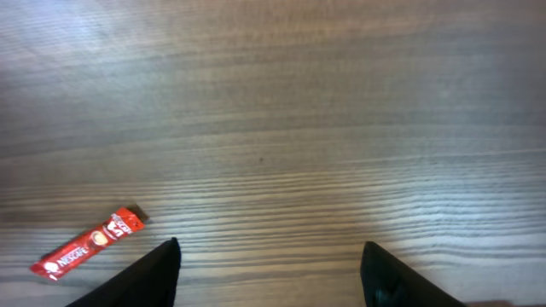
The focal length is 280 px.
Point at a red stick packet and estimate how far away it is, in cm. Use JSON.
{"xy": [124, 223], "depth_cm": 29.5}
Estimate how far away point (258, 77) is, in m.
0.258
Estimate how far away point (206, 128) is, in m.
0.274
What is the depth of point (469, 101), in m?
0.265
